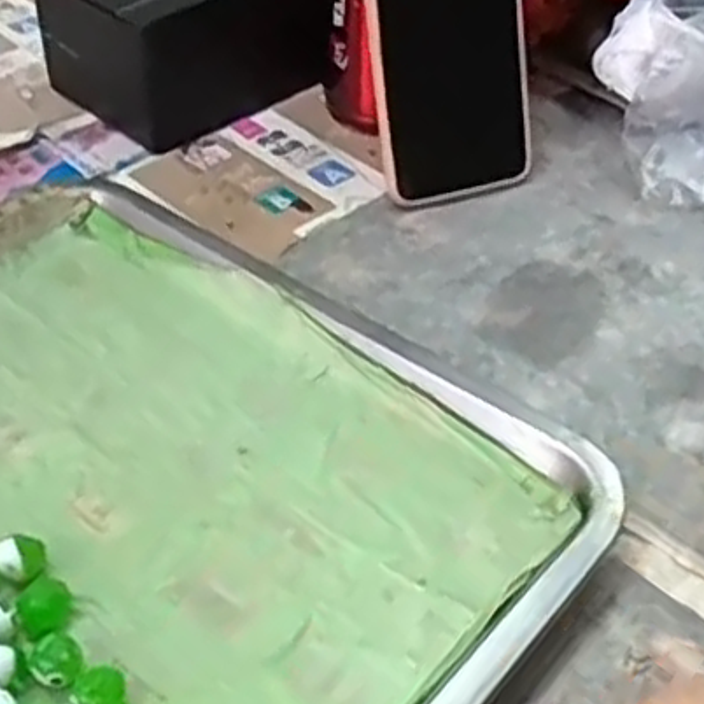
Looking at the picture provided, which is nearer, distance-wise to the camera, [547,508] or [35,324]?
[547,508]

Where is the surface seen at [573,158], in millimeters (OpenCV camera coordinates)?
(116, -102, 557)

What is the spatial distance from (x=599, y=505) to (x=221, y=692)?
13.6 cm

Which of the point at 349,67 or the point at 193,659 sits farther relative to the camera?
the point at 349,67

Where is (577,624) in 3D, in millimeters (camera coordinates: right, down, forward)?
(73, 88, 351)

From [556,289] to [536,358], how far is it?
46 millimetres

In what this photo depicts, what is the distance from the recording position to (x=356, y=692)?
335 mm

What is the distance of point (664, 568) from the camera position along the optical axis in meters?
0.369

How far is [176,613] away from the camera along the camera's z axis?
359mm

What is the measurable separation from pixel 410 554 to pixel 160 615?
0.279 ft

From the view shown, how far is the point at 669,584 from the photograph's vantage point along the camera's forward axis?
365 mm

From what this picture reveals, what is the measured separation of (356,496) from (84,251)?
7.31 inches

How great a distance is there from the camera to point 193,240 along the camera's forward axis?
0.477 m

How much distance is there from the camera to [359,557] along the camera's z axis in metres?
0.374

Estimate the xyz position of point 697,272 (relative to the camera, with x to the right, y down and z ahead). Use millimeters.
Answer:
(158, -36, 484)

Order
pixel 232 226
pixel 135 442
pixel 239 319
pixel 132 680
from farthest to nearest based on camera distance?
pixel 232 226 > pixel 239 319 > pixel 135 442 > pixel 132 680

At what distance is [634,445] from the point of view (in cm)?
41.2

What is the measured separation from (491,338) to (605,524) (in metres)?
0.121

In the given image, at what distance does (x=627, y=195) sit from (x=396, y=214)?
11.7 cm

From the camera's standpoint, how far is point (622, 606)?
1.170 ft

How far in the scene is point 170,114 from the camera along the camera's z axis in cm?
55.8

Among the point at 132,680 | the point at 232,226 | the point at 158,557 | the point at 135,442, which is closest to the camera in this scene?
the point at 132,680
